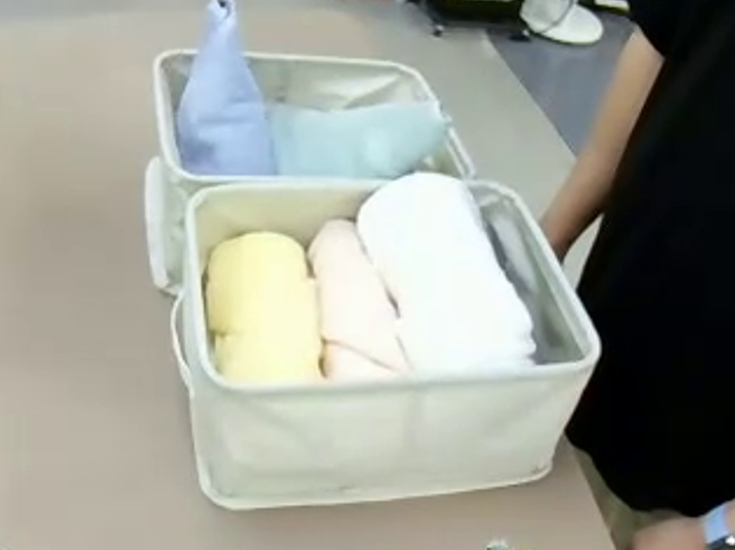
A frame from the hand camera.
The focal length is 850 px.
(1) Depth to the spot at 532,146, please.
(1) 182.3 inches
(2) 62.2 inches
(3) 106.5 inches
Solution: (3) 106.5 inches
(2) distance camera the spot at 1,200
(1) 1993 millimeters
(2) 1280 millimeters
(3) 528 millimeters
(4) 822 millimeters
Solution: (4) 822 millimeters
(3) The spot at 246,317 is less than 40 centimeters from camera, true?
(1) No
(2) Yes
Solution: (1) No
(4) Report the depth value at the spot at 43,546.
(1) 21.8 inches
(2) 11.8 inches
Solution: (1) 21.8 inches
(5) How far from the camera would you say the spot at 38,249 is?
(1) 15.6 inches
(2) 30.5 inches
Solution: (2) 30.5 inches
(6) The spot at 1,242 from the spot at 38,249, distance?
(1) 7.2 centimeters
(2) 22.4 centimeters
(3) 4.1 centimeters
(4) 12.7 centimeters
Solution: (3) 4.1 centimeters
